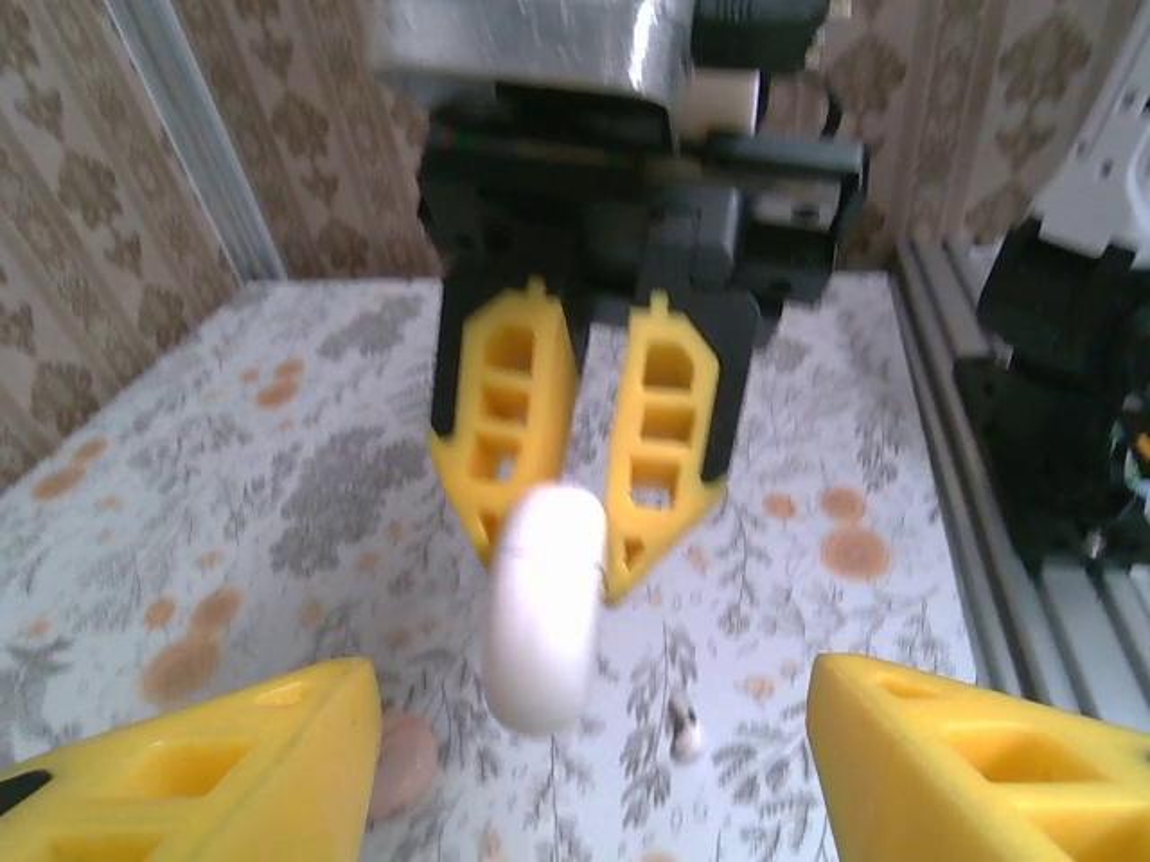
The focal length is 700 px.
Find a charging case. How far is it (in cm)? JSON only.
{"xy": [543, 611], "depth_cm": 11.8}
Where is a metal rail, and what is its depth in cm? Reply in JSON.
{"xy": [999, 541], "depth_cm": 40.4}
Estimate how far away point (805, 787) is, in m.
0.312
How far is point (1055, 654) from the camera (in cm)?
34.8
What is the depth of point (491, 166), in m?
0.147
